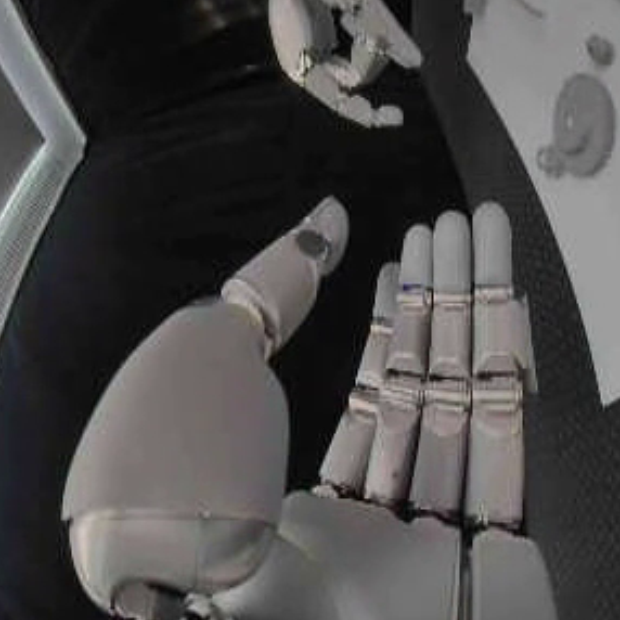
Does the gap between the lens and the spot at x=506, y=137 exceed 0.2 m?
Yes
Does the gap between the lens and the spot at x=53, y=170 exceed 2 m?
No
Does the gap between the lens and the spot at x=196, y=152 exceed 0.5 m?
Yes
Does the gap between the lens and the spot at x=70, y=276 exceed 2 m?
No
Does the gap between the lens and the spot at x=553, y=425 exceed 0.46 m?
No
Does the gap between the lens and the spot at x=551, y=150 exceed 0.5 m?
No
